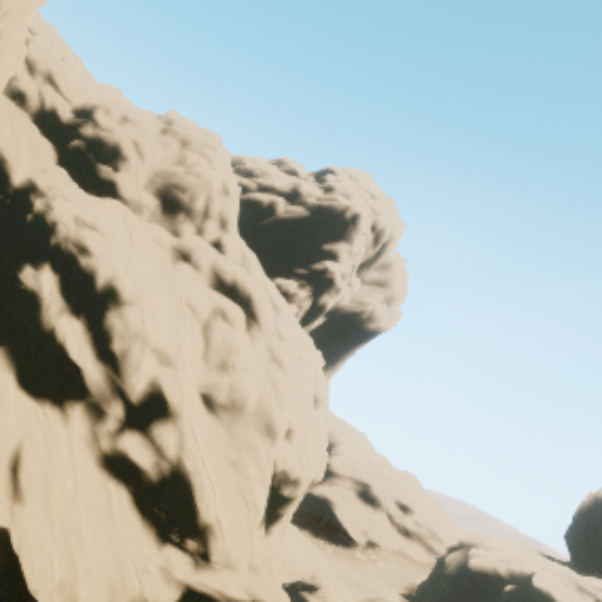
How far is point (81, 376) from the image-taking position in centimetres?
2946

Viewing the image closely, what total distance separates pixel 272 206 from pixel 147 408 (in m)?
29.9

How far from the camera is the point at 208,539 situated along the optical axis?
2837cm

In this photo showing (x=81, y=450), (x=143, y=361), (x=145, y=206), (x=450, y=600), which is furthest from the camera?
(x=450, y=600)

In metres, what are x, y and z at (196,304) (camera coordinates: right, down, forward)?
(-5.96, 0.22, 36.44)

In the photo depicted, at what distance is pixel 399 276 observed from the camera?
73.6 metres

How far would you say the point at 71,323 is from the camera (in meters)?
30.1

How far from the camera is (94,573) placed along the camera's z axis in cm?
2434

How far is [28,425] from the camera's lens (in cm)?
2658

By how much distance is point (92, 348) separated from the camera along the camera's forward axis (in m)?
30.0

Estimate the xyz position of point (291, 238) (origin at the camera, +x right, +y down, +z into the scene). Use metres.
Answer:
(-1.28, -5.17, 57.71)

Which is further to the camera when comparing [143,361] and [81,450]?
[143,361]

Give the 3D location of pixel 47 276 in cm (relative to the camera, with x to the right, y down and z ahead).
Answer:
(-1229, -114, 3112)

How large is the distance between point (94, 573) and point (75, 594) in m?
1.09

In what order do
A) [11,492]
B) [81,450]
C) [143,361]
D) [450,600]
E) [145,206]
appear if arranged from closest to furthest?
[11,492]
[81,450]
[143,361]
[145,206]
[450,600]

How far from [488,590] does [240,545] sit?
5491cm

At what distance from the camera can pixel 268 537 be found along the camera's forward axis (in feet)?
125

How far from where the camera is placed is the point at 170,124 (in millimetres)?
48183

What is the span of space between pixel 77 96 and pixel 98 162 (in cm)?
744

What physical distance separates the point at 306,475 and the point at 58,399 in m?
15.8

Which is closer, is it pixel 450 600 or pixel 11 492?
pixel 11 492

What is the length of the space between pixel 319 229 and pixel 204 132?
14.4 m
